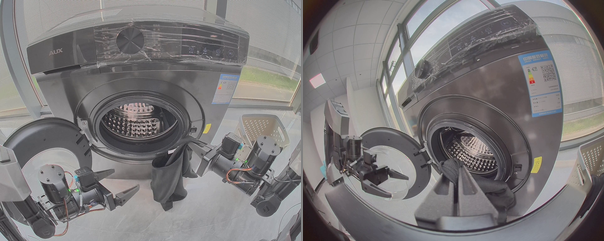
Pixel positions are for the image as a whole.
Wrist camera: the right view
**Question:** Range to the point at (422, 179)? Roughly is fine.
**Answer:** 0.37m

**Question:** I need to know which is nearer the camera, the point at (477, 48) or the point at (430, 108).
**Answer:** The point at (477, 48)

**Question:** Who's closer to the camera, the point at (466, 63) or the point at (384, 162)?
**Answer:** The point at (466, 63)

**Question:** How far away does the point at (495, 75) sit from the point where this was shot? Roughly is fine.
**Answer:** 0.13m

